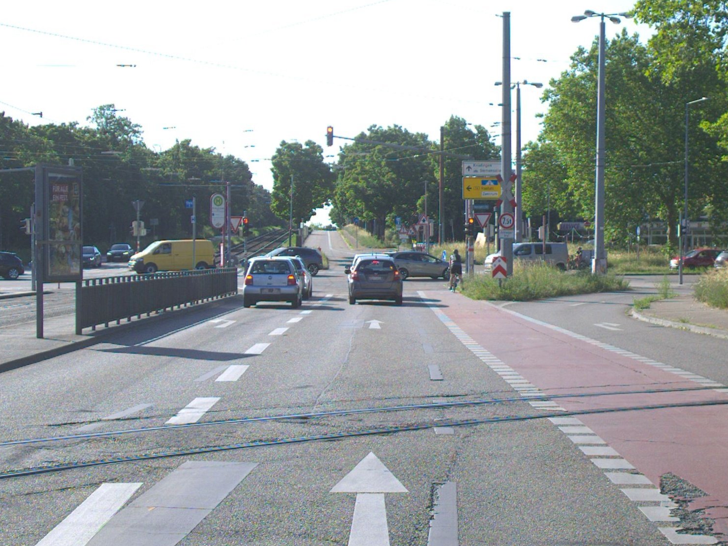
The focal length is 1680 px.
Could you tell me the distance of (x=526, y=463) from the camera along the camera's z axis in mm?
11687

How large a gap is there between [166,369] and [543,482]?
1132 centimetres

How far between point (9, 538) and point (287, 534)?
4.74 feet

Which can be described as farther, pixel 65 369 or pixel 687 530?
pixel 65 369

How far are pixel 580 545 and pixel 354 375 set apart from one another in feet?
38.8

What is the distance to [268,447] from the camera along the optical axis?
41.2 ft

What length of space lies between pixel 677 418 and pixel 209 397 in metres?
4.91

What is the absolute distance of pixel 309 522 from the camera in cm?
930

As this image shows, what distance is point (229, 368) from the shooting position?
21.5m

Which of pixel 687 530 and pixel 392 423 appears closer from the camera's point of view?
pixel 687 530

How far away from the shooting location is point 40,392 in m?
18.0

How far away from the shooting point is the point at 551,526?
30.3 ft

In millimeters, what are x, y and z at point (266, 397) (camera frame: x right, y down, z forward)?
(-996, 1255, 17079)

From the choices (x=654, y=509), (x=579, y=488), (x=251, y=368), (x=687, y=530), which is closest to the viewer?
(x=687, y=530)

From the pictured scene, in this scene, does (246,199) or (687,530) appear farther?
(246,199)

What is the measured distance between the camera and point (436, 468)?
11.5 m

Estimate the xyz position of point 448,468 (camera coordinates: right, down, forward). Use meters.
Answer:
(0.58, 1.33, 11.49)

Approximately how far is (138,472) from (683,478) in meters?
3.66

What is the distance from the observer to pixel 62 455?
12.1 metres

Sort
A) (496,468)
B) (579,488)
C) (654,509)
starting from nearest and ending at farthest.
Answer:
(654,509)
(579,488)
(496,468)

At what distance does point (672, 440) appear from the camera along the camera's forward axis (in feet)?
43.1

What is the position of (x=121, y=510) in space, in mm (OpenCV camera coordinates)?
(-1395, 1360, 9687)

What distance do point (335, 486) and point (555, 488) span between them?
140 cm
